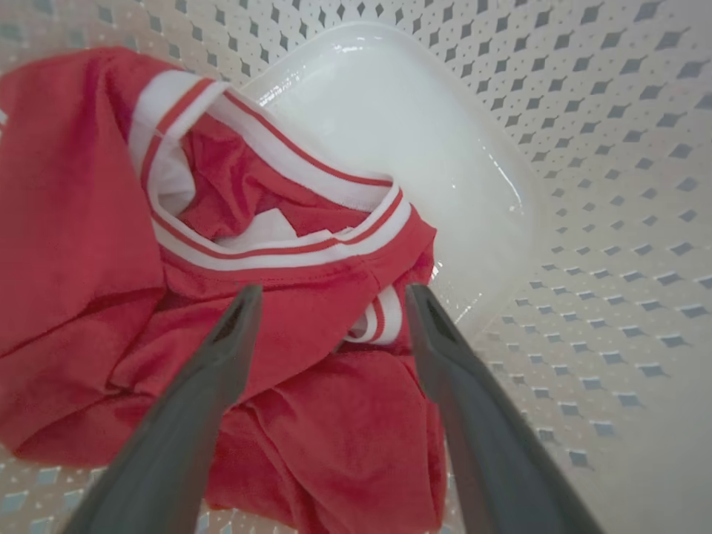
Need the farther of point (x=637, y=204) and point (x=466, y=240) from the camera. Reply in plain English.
Point (x=466, y=240) is deeper.
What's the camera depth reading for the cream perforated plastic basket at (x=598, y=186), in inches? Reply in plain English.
Somewhere near 6.8 inches.
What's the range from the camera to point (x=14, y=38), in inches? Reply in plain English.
Close to 4.0 inches.
